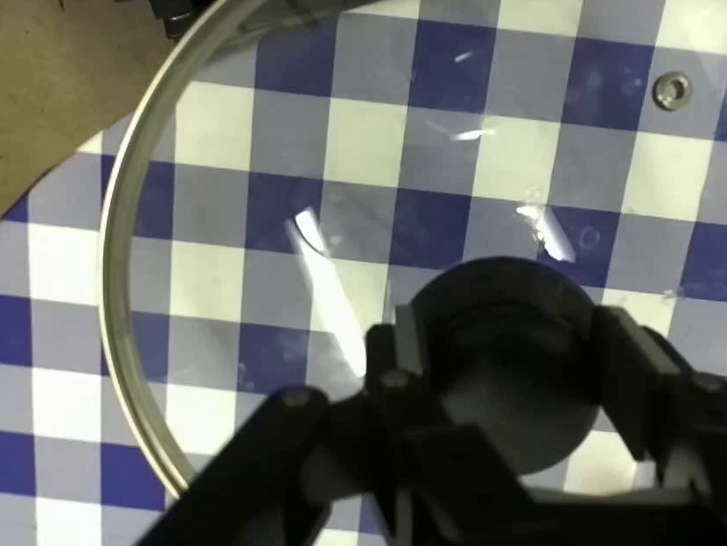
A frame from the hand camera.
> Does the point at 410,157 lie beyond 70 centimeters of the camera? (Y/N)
N
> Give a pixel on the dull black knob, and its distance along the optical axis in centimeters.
515,398, 15 centimeters
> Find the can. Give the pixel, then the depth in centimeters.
I can't answer that: there isn't a can in the photo.
